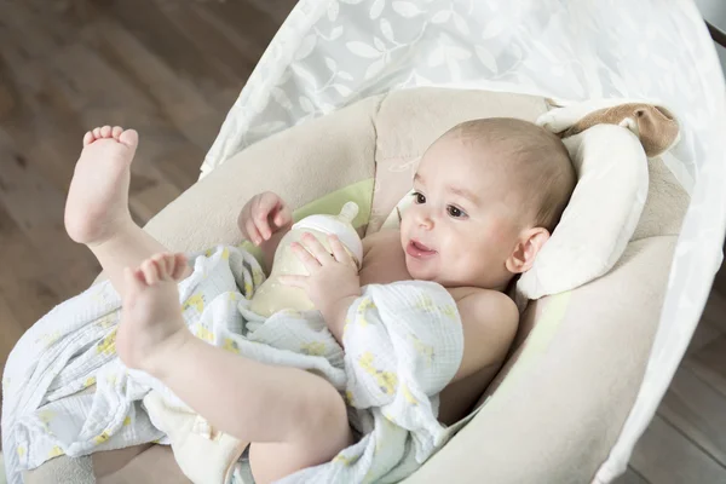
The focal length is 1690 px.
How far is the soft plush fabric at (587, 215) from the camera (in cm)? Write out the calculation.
Endpoints: (616, 125), (561, 293)
Actual span ≈ 14.3 cm
Apparent span = √((616 − 561)² + (293 − 125)²) = 177 px
Depth = focal length × actual span / apparent span = 1690 × 14.3 / 177 = 136.5 cm
